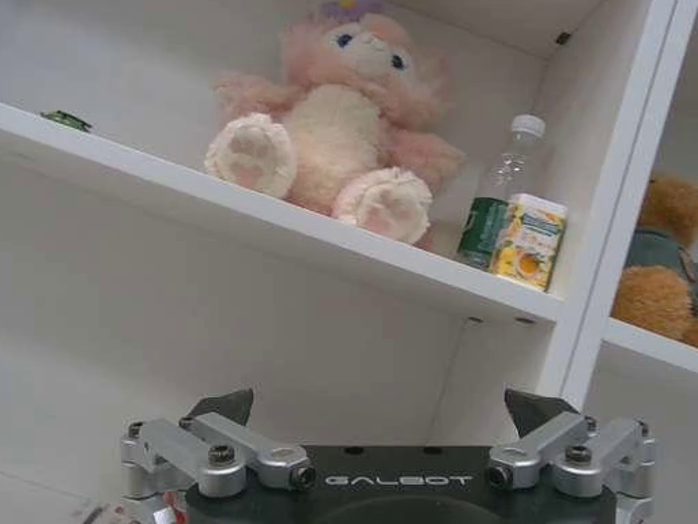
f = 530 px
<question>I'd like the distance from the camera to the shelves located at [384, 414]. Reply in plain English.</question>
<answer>About 61.9 centimeters.</answer>
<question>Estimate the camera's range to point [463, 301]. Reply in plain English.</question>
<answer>About 46.4 centimeters from the camera.</answer>
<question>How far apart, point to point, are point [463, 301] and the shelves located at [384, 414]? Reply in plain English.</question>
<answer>The distance is about 21.9 centimeters.</answer>
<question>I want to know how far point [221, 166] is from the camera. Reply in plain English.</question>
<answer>The camera is 41.0 centimeters from point [221, 166].</answer>
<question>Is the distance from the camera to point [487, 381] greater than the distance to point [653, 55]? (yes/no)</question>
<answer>yes</answer>
